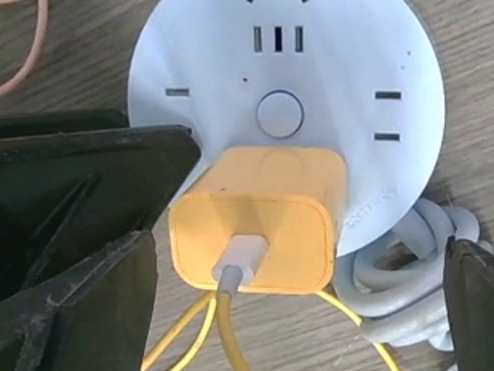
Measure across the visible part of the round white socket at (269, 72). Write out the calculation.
Physical span ≈ 9.6 cm
Edge pixels: (150, 17), (439, 151)
Span in the image = √((439 - 150)² + (151 - 17)²) = 319 px
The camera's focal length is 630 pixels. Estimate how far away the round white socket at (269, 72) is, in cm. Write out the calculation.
Depth = focal length × physical span / span in the image = 630 × 9.6 / 319 = 19.0 cm
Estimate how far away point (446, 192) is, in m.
0.23
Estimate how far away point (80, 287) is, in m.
0.11
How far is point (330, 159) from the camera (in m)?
0.18
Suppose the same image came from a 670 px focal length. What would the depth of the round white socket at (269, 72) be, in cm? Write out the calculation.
Depth = focal length × physical span / span in the image = 670 × 9.6 / 319 = 20.2 cm
